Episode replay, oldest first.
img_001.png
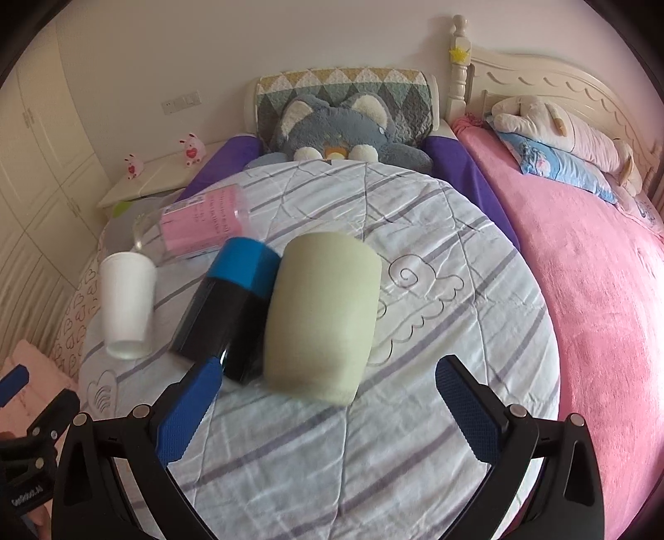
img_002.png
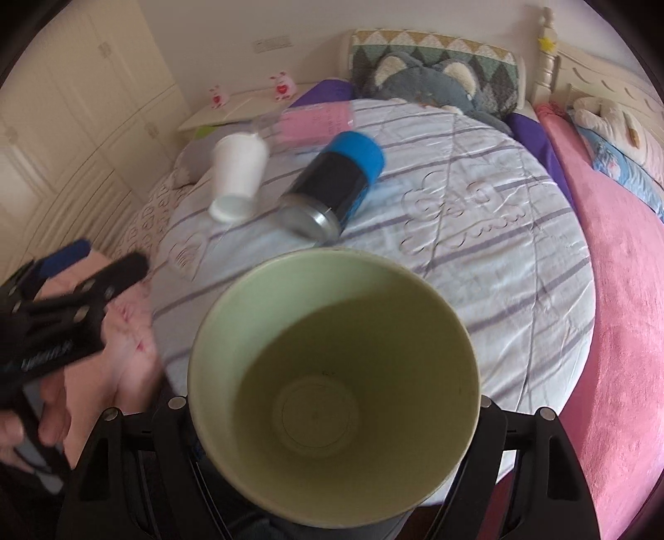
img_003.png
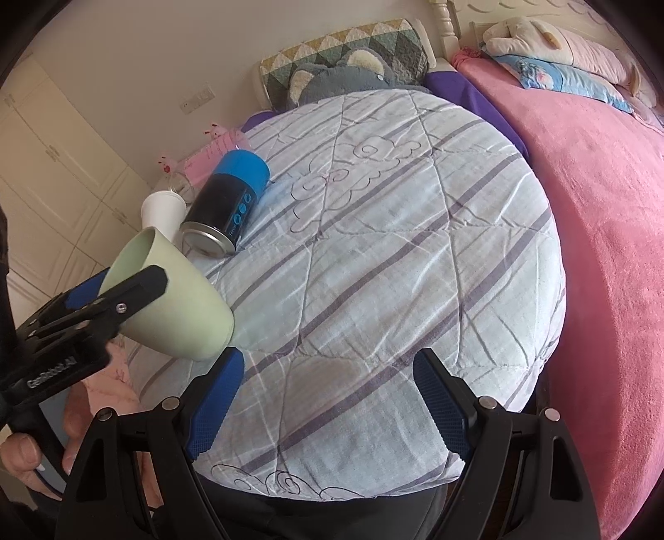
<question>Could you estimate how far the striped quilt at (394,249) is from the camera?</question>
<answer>around 176mm</answer>
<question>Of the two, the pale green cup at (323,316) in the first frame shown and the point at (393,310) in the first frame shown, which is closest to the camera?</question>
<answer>the pale green cup at (323,316) in the first frame shown</answer>
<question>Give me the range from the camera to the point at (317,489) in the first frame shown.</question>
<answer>around 135mm</answer>
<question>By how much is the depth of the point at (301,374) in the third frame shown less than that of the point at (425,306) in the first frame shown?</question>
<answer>51mm</answer>
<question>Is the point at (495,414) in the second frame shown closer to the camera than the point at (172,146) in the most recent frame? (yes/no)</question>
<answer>yes</answer>
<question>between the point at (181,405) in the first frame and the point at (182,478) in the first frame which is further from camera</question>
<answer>the point at (182,478) in the first frame</answer>
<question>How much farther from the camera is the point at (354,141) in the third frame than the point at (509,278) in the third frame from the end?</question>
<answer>50mm</answer>
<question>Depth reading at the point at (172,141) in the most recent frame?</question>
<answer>around 1273mm</answer>
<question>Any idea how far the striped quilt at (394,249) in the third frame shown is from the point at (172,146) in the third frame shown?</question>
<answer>around 1804mm</answer>
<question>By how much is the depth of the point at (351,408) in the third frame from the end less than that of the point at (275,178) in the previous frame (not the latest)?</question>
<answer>134mm</answer>
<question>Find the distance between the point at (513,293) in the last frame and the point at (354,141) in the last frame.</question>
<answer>around 236mm</answer>
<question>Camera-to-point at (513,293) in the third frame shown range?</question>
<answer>around 129mm</answer>
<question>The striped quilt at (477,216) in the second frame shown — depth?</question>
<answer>around 223mm</answer>
